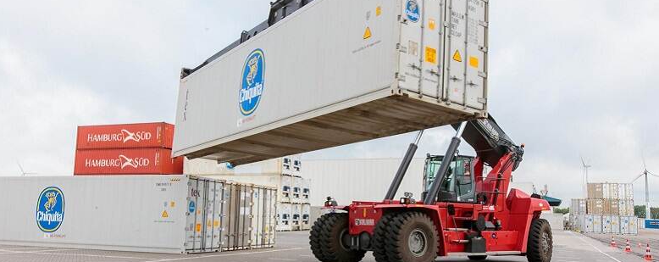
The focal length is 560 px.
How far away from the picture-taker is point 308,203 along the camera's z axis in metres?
38.4

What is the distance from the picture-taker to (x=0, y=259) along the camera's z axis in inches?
518

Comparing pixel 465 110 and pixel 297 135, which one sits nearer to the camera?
pixel 465 110

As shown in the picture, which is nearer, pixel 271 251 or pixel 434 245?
pixel 434 245

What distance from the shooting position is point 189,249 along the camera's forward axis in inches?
621

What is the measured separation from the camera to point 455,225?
13337 millimetres

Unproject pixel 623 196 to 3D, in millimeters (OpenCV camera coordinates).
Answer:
(31095, 6889, 59186)

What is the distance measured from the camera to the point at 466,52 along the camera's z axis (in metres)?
10.4

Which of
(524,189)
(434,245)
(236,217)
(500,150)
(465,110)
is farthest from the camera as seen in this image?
(524,189)

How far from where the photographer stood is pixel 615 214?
59.1 metres

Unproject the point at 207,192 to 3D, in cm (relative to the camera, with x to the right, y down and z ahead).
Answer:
(-359, 179, 1652)

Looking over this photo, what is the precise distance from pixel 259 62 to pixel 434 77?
452 centimetres

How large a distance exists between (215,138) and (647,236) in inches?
1859

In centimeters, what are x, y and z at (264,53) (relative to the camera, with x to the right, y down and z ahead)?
(-143, -170, 1248)

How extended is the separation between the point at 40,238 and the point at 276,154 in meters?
8.64

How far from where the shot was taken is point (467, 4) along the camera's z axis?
10.7 m

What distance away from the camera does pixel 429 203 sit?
12.9m

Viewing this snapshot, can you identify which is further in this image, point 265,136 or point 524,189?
point 524,189

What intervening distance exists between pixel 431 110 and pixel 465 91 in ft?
2.34

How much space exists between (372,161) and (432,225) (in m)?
38.1

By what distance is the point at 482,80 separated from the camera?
10644mm

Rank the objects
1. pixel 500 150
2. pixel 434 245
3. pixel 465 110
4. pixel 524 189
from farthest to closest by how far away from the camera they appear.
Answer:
pixel 524 189 > pixel 500 150 > pixel 434 245 > pixel 465 110

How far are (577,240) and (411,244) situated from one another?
80.4 feet
